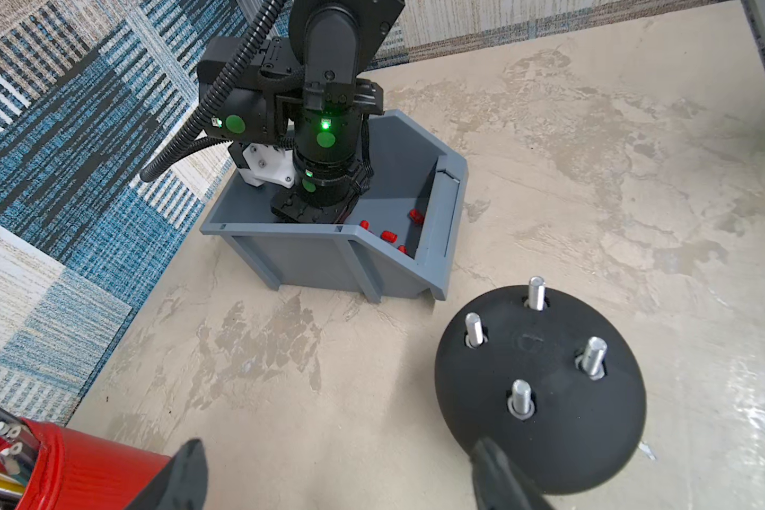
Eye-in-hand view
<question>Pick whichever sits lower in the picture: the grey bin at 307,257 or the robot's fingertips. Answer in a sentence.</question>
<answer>In the picture, the robot's fingertips appear lower than the grey bin at 307,257.</answer>
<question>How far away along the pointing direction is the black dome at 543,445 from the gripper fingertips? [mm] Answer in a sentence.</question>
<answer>I'd say 61 mm.</answer>
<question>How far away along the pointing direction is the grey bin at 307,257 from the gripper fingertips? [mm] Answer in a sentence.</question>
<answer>I'd say 261 mm.</answer>
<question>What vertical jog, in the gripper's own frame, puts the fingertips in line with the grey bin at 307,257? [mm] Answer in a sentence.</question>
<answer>Move the gripper 76 mm down.</answer>
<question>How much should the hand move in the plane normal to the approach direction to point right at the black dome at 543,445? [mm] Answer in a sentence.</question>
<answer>Shift 104 mm right and 77 mm down.</answer>
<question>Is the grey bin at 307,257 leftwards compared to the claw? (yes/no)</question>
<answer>yes</answer>
